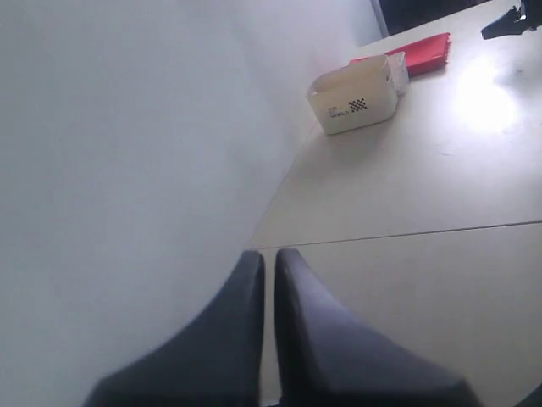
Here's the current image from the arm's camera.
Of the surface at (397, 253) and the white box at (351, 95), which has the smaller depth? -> the surface at (397, 253)
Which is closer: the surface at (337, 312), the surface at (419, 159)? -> the surface at (337, 312)
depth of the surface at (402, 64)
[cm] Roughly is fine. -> 131 cm
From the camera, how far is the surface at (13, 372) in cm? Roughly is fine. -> 51 cm
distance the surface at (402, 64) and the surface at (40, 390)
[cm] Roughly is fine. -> 123 cm
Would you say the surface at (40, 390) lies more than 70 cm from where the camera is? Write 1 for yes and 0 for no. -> 0
